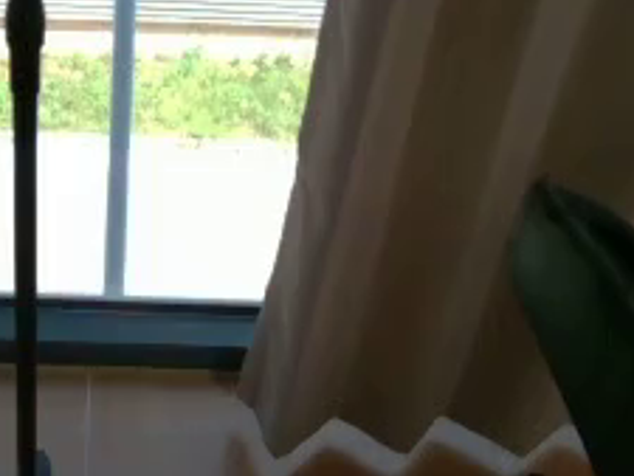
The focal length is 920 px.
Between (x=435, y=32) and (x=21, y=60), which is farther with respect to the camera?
(x=435, y=32)

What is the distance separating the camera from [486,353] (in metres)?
1.440

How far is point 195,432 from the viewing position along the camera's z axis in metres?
1.465

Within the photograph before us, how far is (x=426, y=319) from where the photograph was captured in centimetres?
131.3

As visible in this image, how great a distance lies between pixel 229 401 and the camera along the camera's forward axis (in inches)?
60.07

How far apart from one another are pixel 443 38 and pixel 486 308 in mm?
464

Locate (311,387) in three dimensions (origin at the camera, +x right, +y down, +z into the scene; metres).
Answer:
(-0.012, 0.213, 1.348)

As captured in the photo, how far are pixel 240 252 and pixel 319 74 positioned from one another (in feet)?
1.618

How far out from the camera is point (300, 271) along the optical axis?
1231 mm

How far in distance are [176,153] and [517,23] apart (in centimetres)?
54.3

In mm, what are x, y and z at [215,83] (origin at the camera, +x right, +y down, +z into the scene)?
(-147, -224, 1327)

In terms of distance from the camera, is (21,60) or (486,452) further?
(486,452)

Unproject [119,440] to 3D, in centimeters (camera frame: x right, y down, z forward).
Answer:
(-30.8, 31.8, 141.7)

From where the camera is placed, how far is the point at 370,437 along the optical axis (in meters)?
1.474

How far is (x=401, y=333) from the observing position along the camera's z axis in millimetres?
1341

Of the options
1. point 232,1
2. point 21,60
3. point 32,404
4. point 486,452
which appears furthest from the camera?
point 486,452

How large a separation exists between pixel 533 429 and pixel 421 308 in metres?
0.314

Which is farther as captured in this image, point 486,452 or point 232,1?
point 486,452

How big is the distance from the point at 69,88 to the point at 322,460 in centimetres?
69.5

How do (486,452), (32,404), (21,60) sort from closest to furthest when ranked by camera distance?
(21,60), (32,404), (486,452)

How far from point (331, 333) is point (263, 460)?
28.3 cm

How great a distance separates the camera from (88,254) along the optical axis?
4.873 feet

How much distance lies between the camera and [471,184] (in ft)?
3.876
